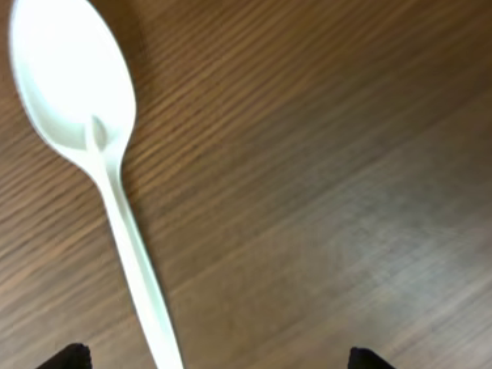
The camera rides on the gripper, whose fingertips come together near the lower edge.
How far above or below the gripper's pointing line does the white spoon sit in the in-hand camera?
A correction of 0.058 m up.
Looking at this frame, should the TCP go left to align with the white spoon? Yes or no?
yes
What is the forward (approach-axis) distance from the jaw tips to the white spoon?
0.078 m or so.
